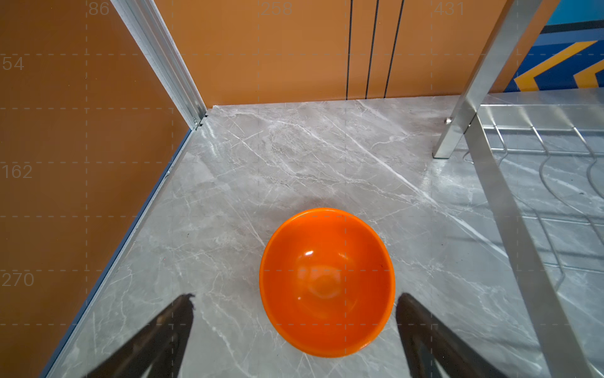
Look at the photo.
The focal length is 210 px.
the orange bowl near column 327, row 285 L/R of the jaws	right
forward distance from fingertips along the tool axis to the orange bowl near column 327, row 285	78 millimeters
